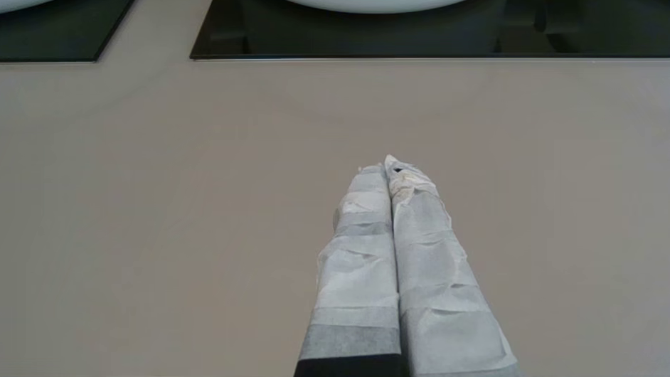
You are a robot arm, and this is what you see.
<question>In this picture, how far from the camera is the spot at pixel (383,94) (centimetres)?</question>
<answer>33.4cm</answer>
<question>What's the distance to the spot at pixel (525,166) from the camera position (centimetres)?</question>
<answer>28.2cm</answer>
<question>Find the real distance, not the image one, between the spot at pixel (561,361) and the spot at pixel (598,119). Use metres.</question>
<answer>0.178m</answer>
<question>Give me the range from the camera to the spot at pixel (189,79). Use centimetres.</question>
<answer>35.7cm</answer>
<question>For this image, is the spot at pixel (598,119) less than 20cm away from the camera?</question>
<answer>no</answer>
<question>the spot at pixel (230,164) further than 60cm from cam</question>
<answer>no</answer>
